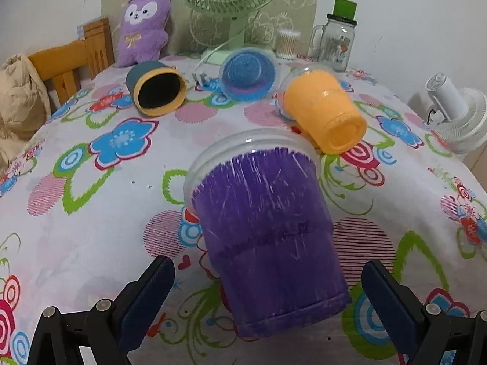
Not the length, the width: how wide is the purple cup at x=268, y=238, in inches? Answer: About 2.2 inches across.
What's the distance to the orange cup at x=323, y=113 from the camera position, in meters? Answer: It's roughly 0.190 meters from the lens.
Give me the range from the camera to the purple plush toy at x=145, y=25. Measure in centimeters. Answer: Its depth is about 34.9 centimeters.
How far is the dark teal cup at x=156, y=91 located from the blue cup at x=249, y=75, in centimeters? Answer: About 13.5 centimeters apart.
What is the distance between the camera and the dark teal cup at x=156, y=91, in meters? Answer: 0.262 meters from the camera.
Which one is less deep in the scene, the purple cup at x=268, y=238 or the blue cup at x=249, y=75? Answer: The nearer one is the purple cup.
